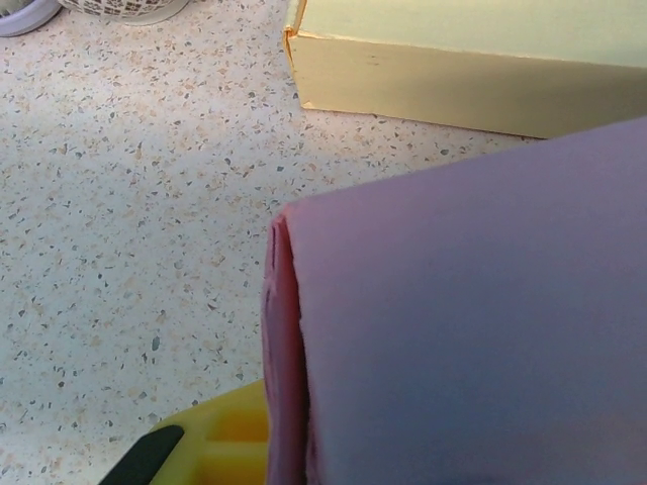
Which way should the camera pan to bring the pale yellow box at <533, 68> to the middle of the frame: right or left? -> right
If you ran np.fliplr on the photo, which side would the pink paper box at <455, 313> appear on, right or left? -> left
